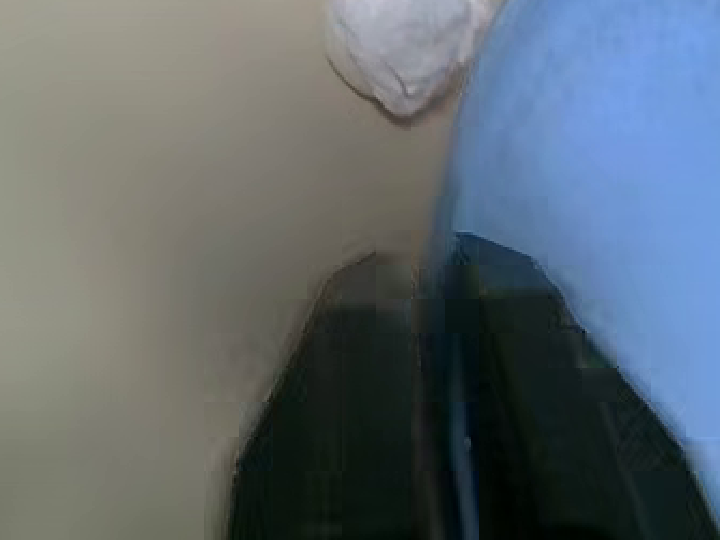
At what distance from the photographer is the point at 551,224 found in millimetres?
124

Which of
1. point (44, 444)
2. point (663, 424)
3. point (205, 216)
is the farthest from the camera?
point (205, 216)

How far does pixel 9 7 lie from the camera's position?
0.427 feet

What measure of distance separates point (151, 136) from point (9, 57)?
0.081 feet

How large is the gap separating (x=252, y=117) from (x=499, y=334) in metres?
0.080

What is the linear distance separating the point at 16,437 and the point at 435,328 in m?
0.057

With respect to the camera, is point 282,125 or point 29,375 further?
point 282,125

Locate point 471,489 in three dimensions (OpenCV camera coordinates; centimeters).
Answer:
(1.0, 2.0, 7.9)

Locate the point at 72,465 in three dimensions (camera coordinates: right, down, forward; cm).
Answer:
(-3.7, 2.5, 10.9)

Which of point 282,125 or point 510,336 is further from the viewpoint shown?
point 282,125

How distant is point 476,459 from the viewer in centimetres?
7.5

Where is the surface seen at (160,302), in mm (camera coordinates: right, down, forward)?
(-29, 5, 122)

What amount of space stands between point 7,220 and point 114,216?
1.5 cm

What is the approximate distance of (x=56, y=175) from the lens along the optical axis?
123 millimetres

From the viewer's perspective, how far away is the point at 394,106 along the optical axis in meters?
0.153

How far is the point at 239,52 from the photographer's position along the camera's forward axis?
146 mm

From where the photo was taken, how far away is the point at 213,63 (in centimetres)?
14.3

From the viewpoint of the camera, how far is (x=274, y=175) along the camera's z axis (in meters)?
0.139

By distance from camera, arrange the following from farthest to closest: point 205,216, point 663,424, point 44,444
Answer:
1. point 205,216
2. point 44,444
3. point 663,424

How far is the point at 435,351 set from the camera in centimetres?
8.8
